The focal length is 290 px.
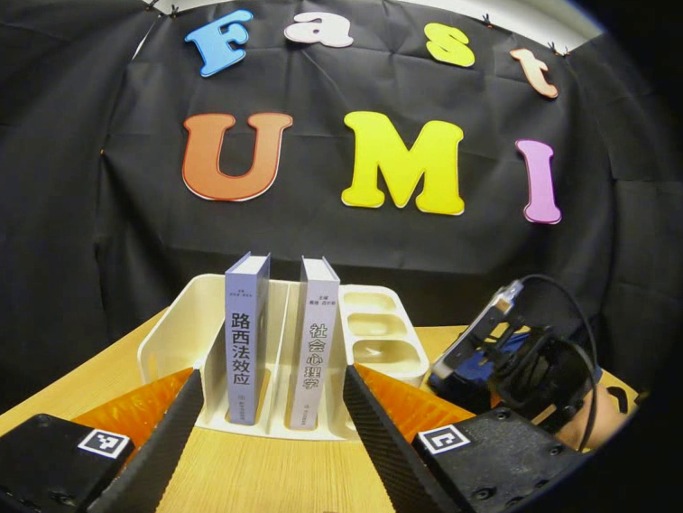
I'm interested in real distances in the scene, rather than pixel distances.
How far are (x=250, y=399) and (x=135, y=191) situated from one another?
67.9 centimetres

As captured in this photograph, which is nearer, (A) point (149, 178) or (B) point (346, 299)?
(B) point (346, 299)

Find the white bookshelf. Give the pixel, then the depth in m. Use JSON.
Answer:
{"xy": [171, 331], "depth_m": 0.338}

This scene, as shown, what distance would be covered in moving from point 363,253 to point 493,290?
1.477 feet

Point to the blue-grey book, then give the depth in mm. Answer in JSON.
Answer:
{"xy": [245, 338], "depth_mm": 286}

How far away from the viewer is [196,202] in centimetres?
65.9

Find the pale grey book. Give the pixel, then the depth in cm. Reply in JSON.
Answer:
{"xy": [318, 344], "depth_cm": 29.5}

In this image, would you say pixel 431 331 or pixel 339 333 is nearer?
pixel 339 333

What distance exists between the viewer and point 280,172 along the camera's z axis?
69.1 cm

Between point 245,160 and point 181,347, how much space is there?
21.32 inches

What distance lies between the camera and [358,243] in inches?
28.98

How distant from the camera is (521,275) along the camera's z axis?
811 mm

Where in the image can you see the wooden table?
[253, 490]

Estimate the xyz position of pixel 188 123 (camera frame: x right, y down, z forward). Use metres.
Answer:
(-0.403, -0.426, 0.636)

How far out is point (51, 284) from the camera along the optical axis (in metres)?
0.455

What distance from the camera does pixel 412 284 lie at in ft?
2.520

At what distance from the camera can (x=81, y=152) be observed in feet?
1.625

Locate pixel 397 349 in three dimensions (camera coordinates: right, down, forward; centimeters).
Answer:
(7.6, 13.3, 35.0)

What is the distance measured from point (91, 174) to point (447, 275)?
1.061 metres

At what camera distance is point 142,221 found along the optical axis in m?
0.635
